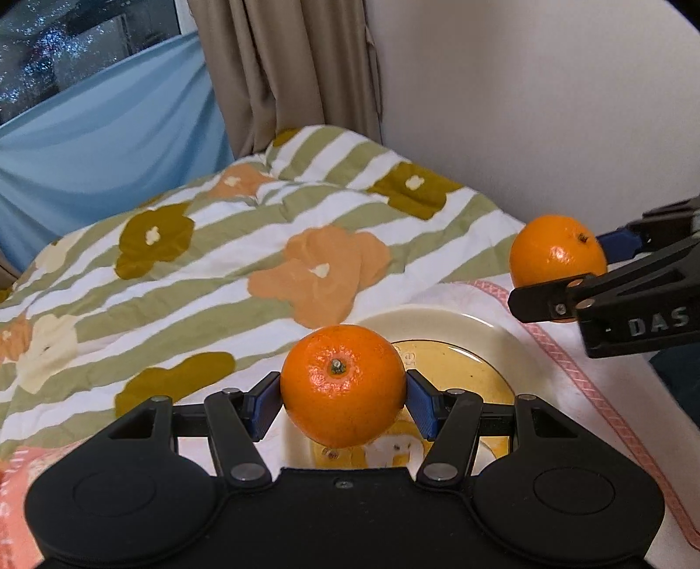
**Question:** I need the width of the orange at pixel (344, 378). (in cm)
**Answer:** ~5.2 cm

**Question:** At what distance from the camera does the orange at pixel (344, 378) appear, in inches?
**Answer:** ~4.9 in

